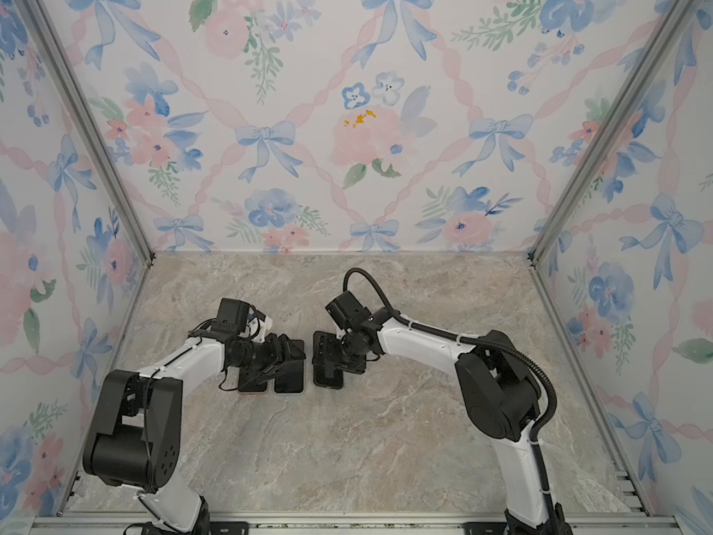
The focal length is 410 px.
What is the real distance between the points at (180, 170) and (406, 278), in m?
0.681
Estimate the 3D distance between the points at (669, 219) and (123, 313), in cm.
130.7
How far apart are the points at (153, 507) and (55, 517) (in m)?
0.443
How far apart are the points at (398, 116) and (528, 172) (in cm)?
38.3
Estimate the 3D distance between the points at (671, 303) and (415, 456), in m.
0.585
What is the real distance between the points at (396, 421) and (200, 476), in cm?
43.2
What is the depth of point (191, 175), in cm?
106.1
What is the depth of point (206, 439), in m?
0.885
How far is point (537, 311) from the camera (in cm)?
111.0
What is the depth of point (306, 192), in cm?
110.8
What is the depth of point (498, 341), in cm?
57.8
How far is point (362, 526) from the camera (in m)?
0.790
